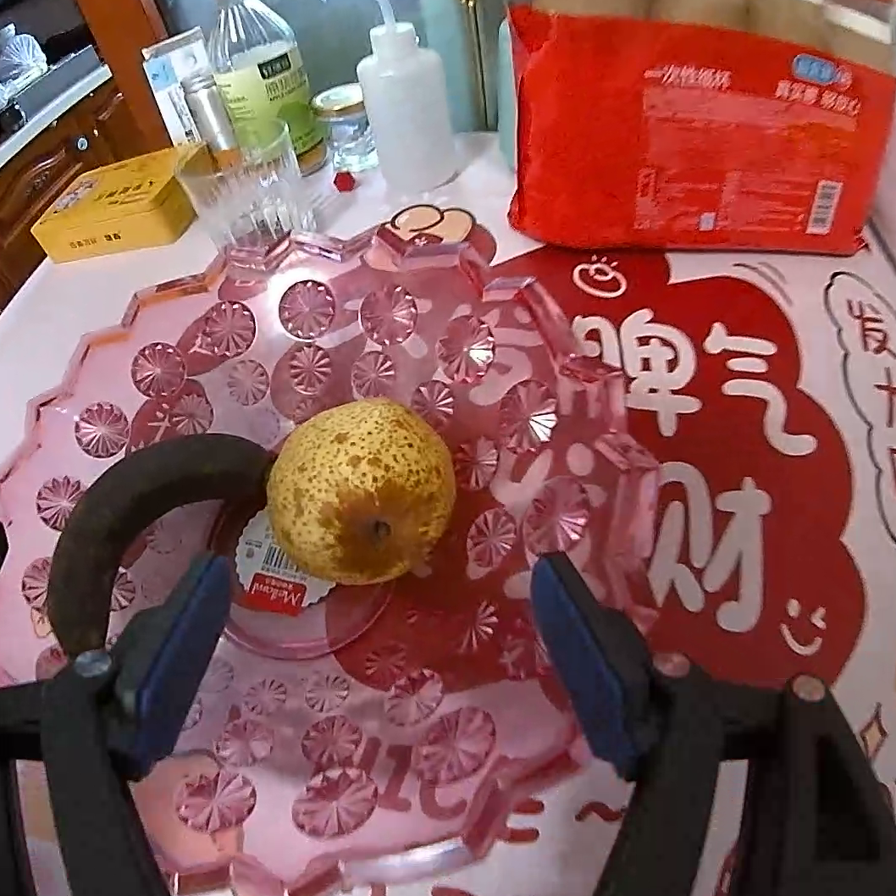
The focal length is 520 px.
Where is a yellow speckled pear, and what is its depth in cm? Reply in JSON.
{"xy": [362, 482], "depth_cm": 17.0}
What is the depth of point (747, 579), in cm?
17.7
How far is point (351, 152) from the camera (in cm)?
39.0
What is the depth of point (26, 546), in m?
0.19
